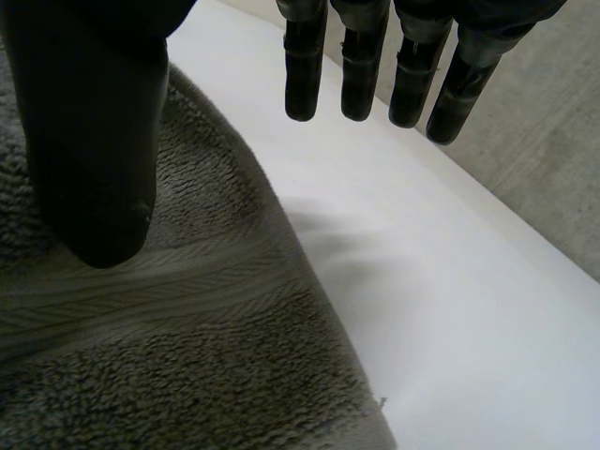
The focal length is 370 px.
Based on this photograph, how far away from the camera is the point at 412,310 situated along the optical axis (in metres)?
0.24

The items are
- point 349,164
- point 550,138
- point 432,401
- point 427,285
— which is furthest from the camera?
point 550,138

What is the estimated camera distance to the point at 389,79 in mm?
714

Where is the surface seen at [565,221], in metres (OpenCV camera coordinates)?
(0.374, 0.000, 0.508)

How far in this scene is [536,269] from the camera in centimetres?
40.3

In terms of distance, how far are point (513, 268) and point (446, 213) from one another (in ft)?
0.28

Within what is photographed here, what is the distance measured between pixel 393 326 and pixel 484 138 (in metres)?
0.48

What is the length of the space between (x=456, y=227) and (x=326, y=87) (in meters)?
0.32

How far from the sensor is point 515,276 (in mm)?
358

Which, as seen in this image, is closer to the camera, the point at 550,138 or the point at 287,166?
the point at 287,166

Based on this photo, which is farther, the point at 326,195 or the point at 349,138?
the point at 349,138

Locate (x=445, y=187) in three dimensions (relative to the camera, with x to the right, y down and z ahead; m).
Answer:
(0.187, -0.043, 0.463)

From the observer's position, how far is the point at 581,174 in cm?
49.4

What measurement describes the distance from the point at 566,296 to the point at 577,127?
10.04 inches

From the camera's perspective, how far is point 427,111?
66.1 centimetres

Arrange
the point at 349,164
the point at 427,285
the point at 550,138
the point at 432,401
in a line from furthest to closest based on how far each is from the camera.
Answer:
the point at 550,138 > the point at 349,164 > the point at 427,285 > the point at 432,401

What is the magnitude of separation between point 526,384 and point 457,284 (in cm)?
7.9

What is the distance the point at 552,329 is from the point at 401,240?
155mm

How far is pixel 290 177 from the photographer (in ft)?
0.94

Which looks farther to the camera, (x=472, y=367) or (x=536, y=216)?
(x=536, y=216)

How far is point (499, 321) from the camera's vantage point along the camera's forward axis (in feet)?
0.91

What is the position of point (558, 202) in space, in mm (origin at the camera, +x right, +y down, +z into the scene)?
(368, -28, 514)

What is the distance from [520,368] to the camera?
250mm
